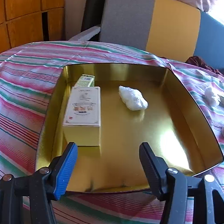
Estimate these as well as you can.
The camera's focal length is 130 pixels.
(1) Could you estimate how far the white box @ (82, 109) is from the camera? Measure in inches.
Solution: The white box @ (82, 109) sits about 7.7 in away.
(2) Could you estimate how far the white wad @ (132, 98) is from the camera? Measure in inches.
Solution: The white wad @ (132, 98) sits about 10.3 in away.
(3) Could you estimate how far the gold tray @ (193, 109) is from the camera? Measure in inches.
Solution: The gold tray @ (193, 109) sits about 9.3 in away.
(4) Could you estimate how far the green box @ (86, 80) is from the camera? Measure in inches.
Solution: The green box @ (86, 80) sits about 11.4 in away.
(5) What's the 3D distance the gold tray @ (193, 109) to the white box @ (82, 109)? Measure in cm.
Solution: Around 21.8 cm.
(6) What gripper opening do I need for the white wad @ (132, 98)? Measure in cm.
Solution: Around 4.2 cm, I'd say.
